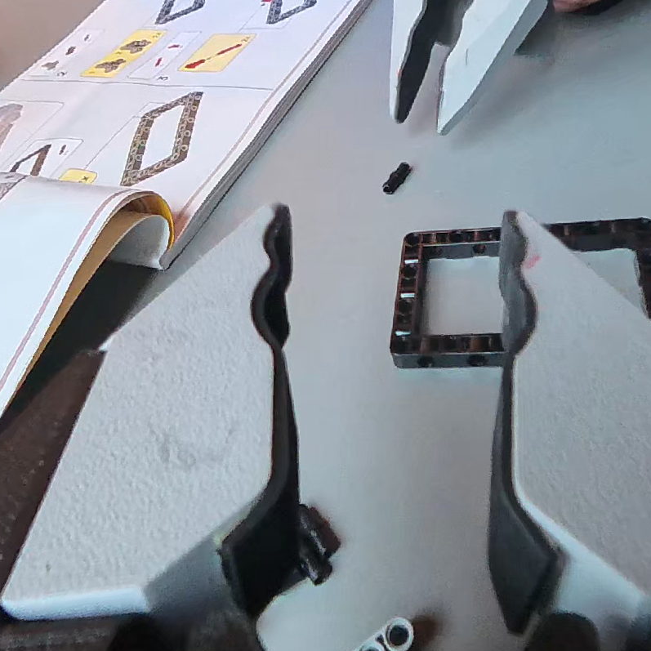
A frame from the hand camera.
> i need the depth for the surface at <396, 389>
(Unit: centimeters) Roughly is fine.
I'd say 21 cm.
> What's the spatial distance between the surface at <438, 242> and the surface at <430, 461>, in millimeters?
It comes to 85 mm.
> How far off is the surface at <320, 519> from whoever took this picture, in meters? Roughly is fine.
0.19 m.
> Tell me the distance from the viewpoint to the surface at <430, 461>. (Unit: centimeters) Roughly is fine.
Somewhere near 19 cm.
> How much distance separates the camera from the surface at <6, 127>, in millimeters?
Roughly 376 mm.
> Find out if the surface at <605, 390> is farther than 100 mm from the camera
no
